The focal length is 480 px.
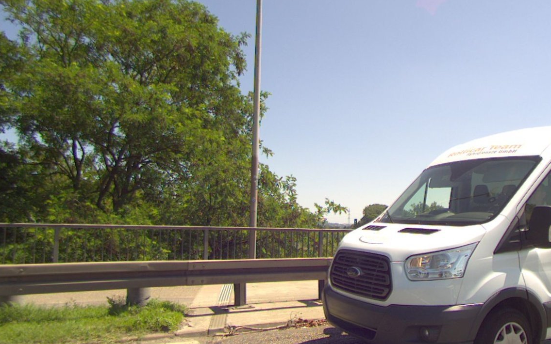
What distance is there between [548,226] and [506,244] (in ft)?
1.57

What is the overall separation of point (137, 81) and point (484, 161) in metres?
7.58

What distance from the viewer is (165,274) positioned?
5833 millimetres

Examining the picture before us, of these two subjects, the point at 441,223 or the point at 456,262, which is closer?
the point at 456,262

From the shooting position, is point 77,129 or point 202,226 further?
point 77,129

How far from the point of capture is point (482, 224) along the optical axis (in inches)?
170

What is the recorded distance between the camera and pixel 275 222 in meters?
11.6

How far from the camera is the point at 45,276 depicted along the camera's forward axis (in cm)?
529

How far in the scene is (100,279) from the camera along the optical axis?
18.1 ft

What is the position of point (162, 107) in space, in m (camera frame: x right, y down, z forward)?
(-2.24, -1.22, 9.94)

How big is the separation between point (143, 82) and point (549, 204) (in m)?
8.50

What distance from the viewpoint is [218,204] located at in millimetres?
9825

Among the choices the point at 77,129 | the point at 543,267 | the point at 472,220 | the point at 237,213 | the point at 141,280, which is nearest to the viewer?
the point at 543,267

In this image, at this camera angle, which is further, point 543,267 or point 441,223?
point 441,223

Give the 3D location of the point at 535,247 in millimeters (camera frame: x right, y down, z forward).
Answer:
(2340, 653, 4083)

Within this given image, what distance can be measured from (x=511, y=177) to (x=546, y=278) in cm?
127

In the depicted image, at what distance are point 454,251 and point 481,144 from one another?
8.18 ft

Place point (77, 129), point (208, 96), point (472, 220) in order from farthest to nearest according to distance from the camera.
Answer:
point (208, 96) > point (77, 129) > point (472, 220)

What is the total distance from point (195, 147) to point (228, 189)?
1.54 m

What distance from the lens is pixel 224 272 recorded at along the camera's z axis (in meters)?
6.14

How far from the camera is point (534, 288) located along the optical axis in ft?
13.0

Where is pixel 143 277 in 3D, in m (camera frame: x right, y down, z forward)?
(-1.53, 1.20, 5.69)

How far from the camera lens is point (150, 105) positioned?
10.6m
